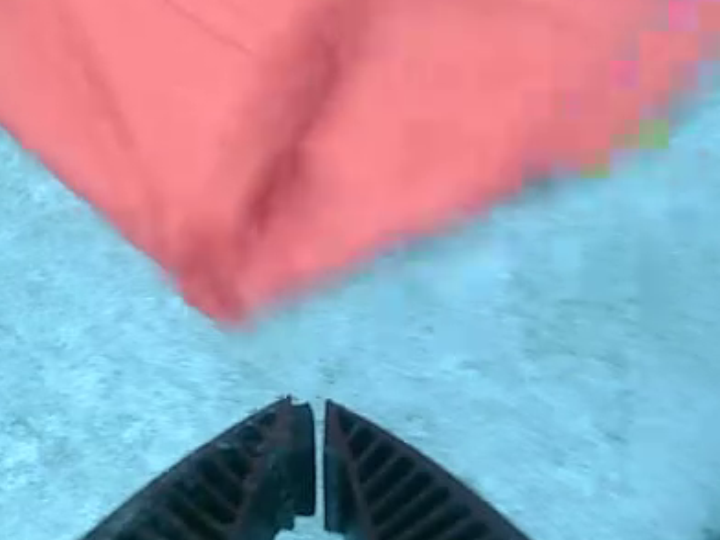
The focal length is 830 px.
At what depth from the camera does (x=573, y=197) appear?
0.191 meters

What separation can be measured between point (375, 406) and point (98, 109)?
9.9 cm

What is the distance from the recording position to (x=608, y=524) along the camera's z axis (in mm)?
230

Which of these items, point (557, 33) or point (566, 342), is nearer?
point (557, 33)

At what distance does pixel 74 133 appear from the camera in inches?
7.52

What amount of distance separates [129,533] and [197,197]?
10.9 cm

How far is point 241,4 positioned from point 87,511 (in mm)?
149

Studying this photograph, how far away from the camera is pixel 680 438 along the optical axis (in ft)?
0.712

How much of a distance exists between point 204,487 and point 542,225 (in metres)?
0.113

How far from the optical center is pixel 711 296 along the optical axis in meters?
0.200

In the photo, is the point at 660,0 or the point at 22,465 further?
the point at 22,465

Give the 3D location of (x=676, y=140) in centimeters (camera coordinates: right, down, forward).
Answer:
(6.9, -2.8, 18.5)

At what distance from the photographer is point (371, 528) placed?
103mm

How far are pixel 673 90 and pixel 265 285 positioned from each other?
0.334 ft

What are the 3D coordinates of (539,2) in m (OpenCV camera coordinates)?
(0.037, -0.054, 0.174)

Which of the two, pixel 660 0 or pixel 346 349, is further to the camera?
pixel 346 349

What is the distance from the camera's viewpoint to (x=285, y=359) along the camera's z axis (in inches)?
8.39

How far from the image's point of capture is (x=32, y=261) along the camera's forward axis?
20.5 centimetres

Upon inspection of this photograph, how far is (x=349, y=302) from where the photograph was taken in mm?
205

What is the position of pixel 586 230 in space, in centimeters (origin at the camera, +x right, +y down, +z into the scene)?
(5.3, -0.9, 19.4)
